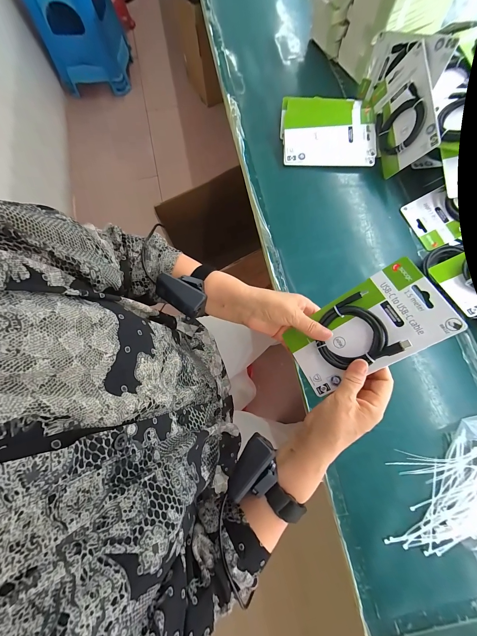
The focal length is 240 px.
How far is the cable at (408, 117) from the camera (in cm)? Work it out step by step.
Opposite edges: (422, 40), (385, 178)
Real span ≈ 26.5 cm
Span in the image = √((422 − 385)² + (178 − 40)²) = 143 px
Distance from the camera = focal length × real span / span in the image = 240 × 26.5 / 143 = 44.5 cm
